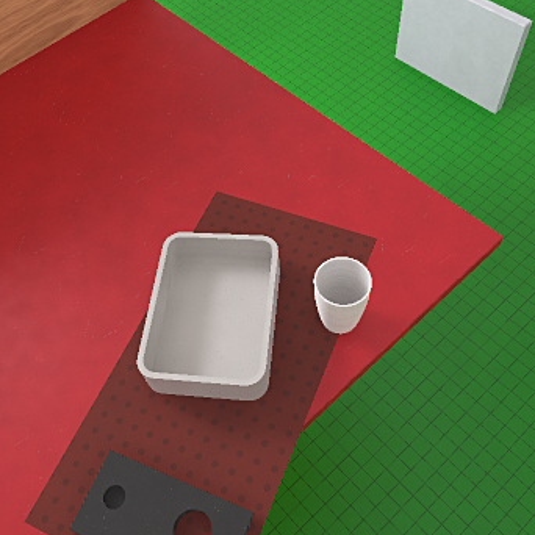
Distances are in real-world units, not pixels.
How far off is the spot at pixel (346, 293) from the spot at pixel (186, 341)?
approx. 9.8 inches

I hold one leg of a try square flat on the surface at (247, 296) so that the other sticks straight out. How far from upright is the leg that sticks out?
approx. 0°

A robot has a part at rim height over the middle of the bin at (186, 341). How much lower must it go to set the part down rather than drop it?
approx. 2.1 inches

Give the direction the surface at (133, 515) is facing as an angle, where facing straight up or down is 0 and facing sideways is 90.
approx. 0°

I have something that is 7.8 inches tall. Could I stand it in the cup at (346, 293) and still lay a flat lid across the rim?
no

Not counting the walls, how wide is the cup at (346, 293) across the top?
approx. 2.9 inches

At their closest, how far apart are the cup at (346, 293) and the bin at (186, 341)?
approx. 2.4 inches

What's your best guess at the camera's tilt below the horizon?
approx. 58°

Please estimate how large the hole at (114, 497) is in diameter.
approx. 1.2 inches

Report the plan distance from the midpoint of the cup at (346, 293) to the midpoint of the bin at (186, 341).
approx. 7.4 inches

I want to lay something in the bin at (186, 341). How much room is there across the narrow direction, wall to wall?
approx. 6.4 inches

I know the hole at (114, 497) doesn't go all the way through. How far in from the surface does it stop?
approx. 0.4 inches

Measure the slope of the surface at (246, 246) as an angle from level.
approx. 88°

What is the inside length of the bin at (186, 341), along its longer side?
approx. 8.9 inches

